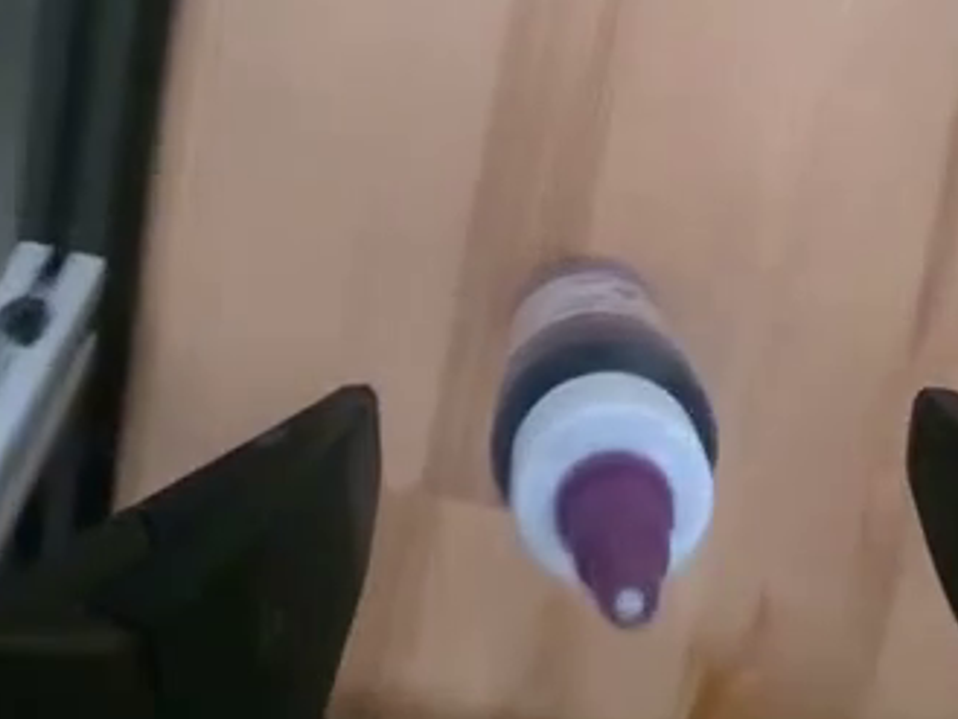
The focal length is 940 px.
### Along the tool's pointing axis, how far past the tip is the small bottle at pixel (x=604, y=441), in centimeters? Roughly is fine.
1

